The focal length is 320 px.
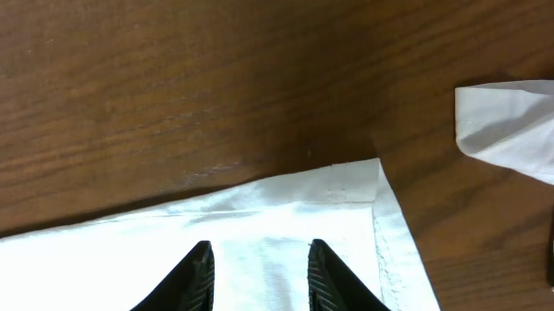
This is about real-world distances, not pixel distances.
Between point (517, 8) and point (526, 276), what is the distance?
0.124 meters

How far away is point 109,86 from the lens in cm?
16.4

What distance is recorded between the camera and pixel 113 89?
16.4 centimetres

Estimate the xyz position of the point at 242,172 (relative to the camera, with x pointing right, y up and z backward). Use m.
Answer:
(-0.017, -0.008, -0.160)

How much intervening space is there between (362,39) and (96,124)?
14.3 centimetres

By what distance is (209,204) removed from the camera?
0.160 metres

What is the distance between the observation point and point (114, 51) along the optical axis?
6.44 inches

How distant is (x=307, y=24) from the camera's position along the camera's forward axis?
15.8cm

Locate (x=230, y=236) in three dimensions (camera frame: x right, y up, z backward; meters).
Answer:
(-0.023, -0.040, -0.159)

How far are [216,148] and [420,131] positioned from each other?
0.325ft

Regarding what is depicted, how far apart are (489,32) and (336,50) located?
0.070 metres

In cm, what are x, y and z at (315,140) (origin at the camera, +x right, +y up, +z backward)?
(1.8, 0.7, -15.8)

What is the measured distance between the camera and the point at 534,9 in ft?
0.497

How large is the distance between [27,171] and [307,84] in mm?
157

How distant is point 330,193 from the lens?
154 millimetres

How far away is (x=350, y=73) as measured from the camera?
0.157 m

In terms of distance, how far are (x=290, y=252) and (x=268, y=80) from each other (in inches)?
3.35

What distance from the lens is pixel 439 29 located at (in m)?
0.154
